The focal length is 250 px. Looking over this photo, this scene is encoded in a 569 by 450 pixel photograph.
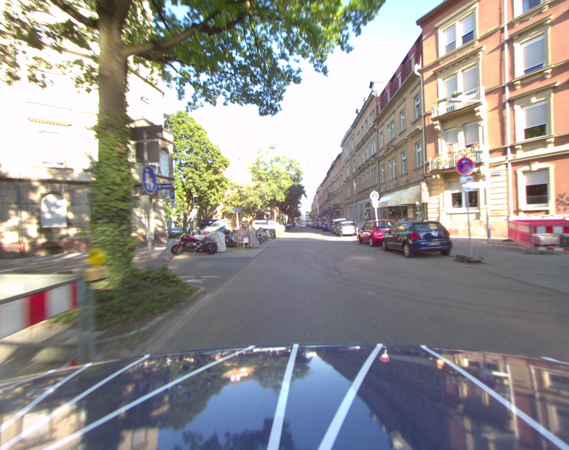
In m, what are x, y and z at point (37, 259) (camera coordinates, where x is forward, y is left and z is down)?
(14.63, 13.77, 1.92)

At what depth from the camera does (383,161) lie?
1018 inches

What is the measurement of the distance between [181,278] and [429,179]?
16.7 m

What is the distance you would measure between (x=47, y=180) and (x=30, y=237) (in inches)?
136

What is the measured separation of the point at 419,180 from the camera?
1776 centimetres

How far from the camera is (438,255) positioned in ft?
28.8

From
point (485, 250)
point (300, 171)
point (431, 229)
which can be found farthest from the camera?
point (300, 171)

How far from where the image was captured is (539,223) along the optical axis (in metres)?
11.1

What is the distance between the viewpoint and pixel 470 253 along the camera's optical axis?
10248mm

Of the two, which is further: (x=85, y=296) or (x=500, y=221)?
(x=500, y=221)

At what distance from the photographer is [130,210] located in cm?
520

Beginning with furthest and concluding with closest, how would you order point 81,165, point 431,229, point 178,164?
1. point 178,164
2. point 81,165
3. point 431,229

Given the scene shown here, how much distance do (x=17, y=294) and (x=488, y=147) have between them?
19207 mm

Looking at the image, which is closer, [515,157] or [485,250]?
[485,250]

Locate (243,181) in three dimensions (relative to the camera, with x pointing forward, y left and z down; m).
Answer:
(51.71, 8.38, -8.95)

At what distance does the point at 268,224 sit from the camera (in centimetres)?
3747

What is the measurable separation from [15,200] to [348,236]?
2462cm

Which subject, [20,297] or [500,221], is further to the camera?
[500,221]

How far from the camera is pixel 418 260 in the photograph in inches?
370

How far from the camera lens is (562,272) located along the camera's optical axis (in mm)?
6447

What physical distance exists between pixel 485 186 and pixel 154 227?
21.8 m

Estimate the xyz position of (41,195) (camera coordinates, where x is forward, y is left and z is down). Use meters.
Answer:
(15.34, 14.24, -1.75)

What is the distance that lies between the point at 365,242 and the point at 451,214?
6.10 meters
